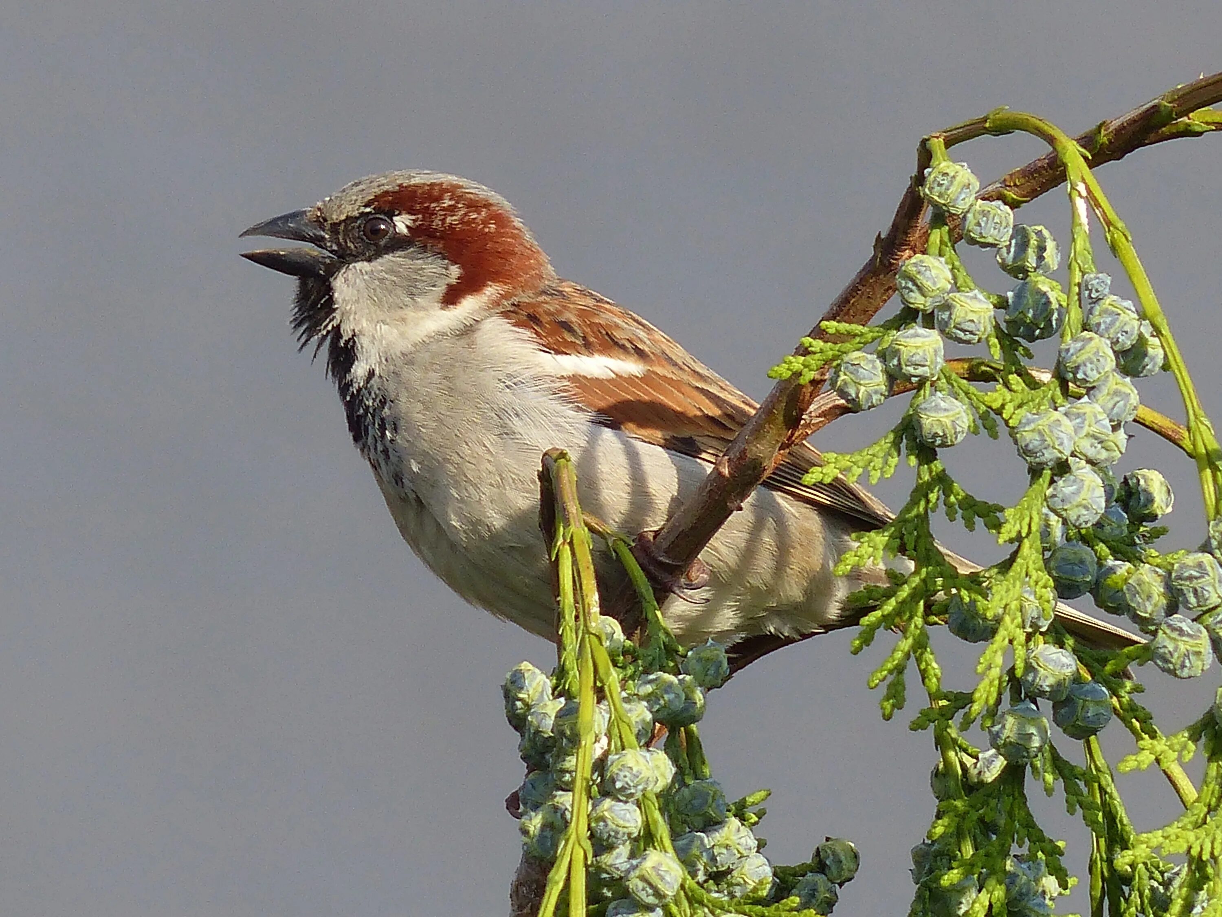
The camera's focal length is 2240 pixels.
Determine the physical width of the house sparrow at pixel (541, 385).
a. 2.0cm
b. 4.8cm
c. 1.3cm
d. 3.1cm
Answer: b
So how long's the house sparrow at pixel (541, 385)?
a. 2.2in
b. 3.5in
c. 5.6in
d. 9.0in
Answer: c
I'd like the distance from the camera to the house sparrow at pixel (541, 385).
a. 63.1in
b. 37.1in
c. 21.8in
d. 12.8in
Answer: d
